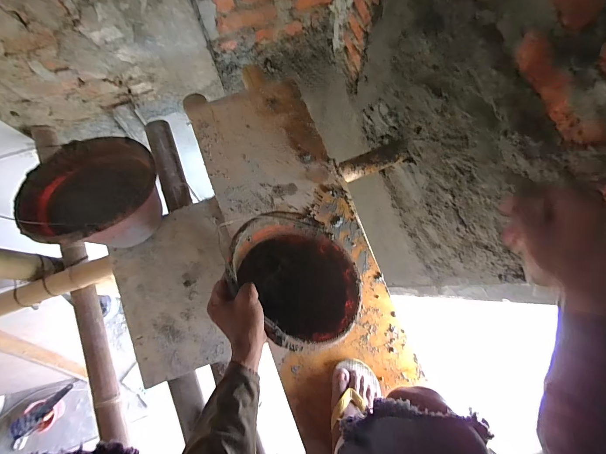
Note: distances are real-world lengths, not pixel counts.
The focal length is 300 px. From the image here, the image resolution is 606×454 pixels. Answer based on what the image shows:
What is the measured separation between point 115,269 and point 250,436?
50.8 centimetres

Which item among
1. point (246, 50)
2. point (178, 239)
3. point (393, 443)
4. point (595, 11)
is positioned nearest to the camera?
point (393, 443)

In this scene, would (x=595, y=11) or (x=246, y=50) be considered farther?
(x=246, y=50)

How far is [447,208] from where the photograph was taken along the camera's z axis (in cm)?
71.6

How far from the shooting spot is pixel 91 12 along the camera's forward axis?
688 millimetres

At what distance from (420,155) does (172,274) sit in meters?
0.68

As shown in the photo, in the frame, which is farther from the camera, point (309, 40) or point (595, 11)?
point (309, 40)

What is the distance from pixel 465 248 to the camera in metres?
0.70

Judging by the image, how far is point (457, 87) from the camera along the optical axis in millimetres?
549

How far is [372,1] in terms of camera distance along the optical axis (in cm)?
72.8

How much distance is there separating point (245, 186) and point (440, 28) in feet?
1.67

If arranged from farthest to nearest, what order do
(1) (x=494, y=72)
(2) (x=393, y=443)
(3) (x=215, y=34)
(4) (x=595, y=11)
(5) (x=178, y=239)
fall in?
(3) (x=215, y=34) → (5) (x=178, y=239) → (1) (x=494, y=72) → (4) (x=595, y=11) → (2) (x=393, y=443)

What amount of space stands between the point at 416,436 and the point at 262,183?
1.946 feet

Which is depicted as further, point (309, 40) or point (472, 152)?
point (309, 40)

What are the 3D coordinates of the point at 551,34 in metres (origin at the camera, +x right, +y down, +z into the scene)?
(0.318, -0.246, 0.380)

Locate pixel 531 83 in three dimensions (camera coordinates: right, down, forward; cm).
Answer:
(32.9, -20.7, 42.9)

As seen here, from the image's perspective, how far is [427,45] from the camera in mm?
578

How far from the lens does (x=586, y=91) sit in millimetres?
369

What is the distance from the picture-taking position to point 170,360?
2.138 feet

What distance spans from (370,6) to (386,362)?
2.809 feet

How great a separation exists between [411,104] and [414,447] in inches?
26.28

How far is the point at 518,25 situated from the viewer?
0.41m

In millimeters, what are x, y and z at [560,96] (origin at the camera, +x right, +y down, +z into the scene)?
(347, -176, 400)
